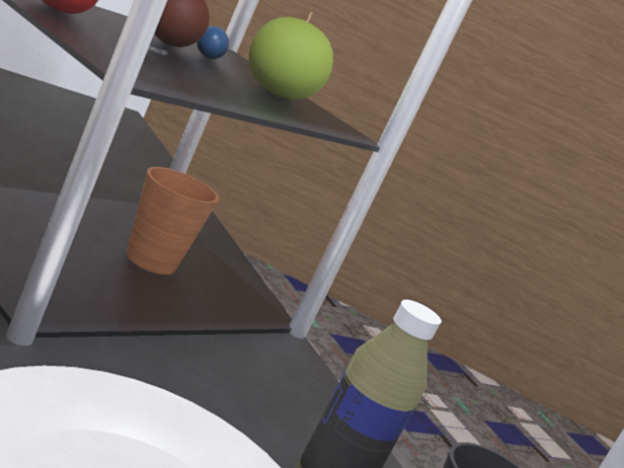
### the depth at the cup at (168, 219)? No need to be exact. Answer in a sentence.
I'd estimate 84 centimeters.

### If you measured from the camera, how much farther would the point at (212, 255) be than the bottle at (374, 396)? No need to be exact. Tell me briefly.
Looks like 37 centimeters.

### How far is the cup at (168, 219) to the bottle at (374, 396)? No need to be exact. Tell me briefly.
32 centimeters or so.

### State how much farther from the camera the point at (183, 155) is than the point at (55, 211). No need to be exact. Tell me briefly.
Roughly 39 centimeters.

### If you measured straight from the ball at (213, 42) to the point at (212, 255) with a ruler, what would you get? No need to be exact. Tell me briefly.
Estimated: 24 centimeters.

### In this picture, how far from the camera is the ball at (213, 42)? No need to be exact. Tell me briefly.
Depth: 85 centimeters.

